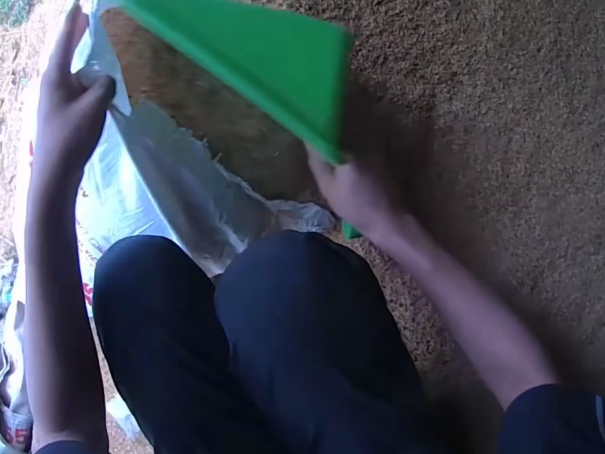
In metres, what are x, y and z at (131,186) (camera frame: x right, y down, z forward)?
(-0.208, -0.046, 0.461)

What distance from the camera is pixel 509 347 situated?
37.8 cm

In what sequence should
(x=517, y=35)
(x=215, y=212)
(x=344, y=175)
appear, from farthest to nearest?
(x=517, y=35)
(x=215, y=212)
(x=344, y=175)

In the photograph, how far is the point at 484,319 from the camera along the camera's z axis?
396mm

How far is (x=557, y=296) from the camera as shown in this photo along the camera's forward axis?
60.4cm

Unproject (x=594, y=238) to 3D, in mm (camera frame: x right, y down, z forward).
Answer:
(525, 35, 590)

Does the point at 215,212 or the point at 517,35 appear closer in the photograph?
the point at 215,212

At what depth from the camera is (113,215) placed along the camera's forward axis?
500 mm

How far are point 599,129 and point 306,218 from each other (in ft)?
1.810

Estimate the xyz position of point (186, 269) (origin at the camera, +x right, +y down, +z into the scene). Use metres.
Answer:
(-0.109, 0.041, 0.369)

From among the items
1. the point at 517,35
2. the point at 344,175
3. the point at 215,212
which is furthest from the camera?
the point at 517,35

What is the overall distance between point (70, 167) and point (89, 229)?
287 millimetres

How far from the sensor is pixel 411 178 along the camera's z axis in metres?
0.661

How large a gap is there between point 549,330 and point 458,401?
20.9cm

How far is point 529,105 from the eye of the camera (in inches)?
23.89

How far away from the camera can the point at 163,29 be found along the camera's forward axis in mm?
282

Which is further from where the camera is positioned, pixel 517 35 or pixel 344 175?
pixel 517 35

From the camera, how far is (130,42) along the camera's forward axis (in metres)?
0.411

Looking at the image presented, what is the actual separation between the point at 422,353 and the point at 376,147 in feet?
1.146

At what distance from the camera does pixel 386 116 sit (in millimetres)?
635

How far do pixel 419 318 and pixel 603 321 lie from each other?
14.18 inches

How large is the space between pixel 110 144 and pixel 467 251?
566 mm
